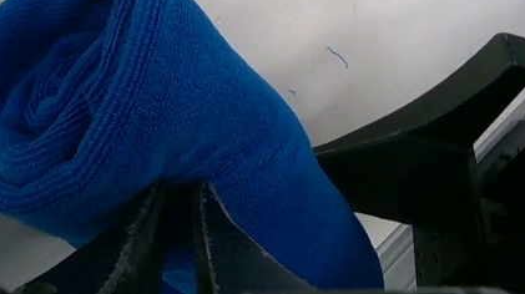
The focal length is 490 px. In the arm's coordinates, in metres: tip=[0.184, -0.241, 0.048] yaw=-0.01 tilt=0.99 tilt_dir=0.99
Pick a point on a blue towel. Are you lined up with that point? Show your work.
Blue towel: pixel (100, 87)
Where the gripper would land if it went straight down: (109, 167)
Gap right in the image: about -0.032 m
Gap up in the image: about 0.031 m
Image right, in the arm's axes = (cos(yaw), sin(yaw)) = (cos(-0.01), sin(-0.01)) = (1.000, -0.010)
Image up, in the arm's axes = (-sin(yaw), cos(yaw)) = (0.010, 1.000)
Move = gap right * image right + gap up * image up = -0.032 * (1.000, -0.010) + 0.031 * (0.010, 1.000) = (-0.032, 0.031) m
Goal = tip + move = (0.184, -0.241) + (-0.032, 0.031) = (0.152, -0.210) m
Length of the move = sqrt((-0.032)^2 + 0.031^2) = 0.045 m
Lined up (within 0.02 m)? 0.045 >= 0.02, so no
